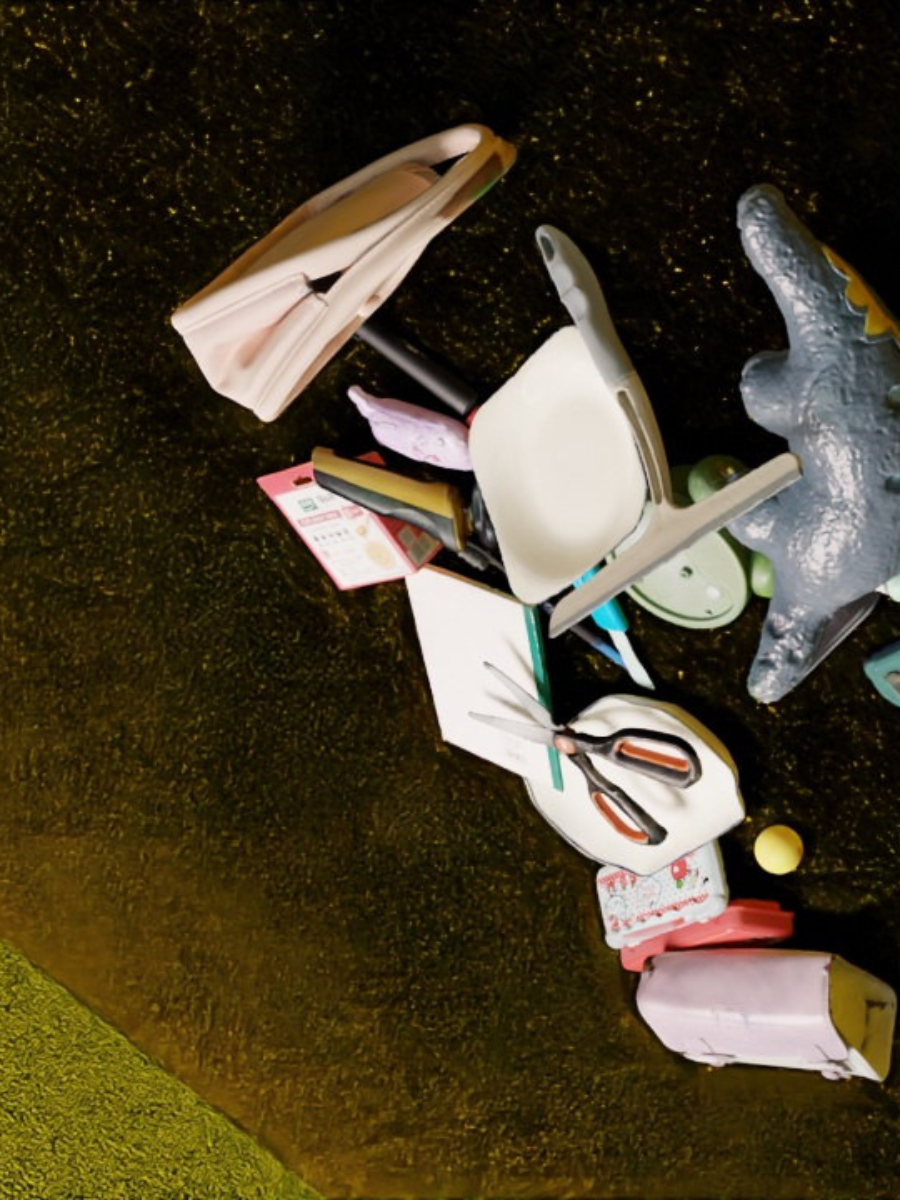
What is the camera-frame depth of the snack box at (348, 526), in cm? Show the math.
Edges: (257, 479), (412, 573)
True size across the view ≈ 15.5 cm
Size in pixels = √((412 - 257)² + (573 - 479)²) = 181 px
Focal length ≈ 1530 px
Depth = focal length × true size / size in pixels = 1530 × 15.5 / 181 = 131.0 cm
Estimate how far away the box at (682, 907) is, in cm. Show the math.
Edges: (606, 942), (779, 905)
True size across the view ≈ 16.7 cm
Size in pixels = √((779 - 606)² + (942 - 905)²) = 177 px
Depth = focal length × true size / size in pixels = 1530 × 16.7 / 177 = 144.4 cm
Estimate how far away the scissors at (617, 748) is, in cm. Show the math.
Edges: (485, 667), (690, 748)
True size across the view ≈ 18.9 cm
Size in pixels = √((690 - 485)² + (748 - 667)²) = 220 px
Depth = focal length × true size / size in pixels = 1530 × 18.9 / 220 = 131.4 cm
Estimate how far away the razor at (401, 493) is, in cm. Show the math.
Edges: (312, 452), (472, 531)
True size across the view ≈ 14.1 cm
Size in pixels = √((472 - 312)² + (531 - 452)²) = 178 px
Depth = focal length × true size / size in pixels = 1530 × 14.1 / 178 = 121.2 cm
